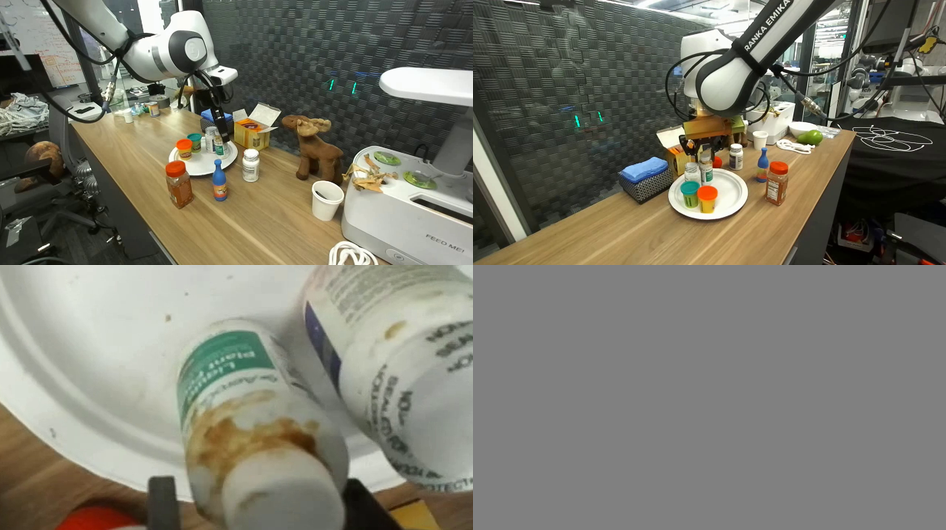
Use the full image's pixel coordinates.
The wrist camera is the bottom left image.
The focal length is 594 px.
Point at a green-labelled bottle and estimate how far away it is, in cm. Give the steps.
Location: (242, 405)
Edges: (192, 494), (319, 404)
Size in the image = √((319 - 192)² + (494 - 404)²) = 156 px
Actual size ≈ 4.0 cm
Distance from the camera = focal length × actual size / size in the image = 594 × 4.0 / 156 = 15.2 cm
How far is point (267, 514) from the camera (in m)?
0.13
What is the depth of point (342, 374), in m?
0.15
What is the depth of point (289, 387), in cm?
15.9
